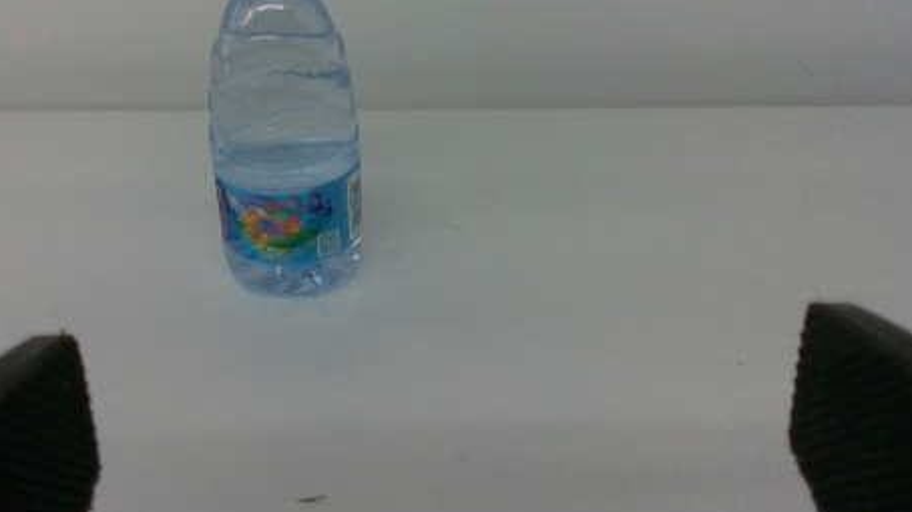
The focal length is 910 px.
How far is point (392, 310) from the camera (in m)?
0.42
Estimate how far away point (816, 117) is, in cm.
60.2
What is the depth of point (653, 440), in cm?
35.5
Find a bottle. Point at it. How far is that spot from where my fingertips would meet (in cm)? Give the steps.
Where the fingertips would meet: at (453, 413), depth ≈ 11.9 cm
Bottle: at (284, 115), depth ≈ 36.5 cm
Forward = object depth - fingertip depth = 36.5 - 11.9 = 24.6 cm
Right of the fingertips ≈ -5.3 cm
Down from the fingertips ≈ -5.4 cm
Straight-line distance = sqrt(forward^2 + right^2 + down^2) = sqrt(24.6^2 + (-5.3)^2 + (-5.4)^2) = 25.7 cm
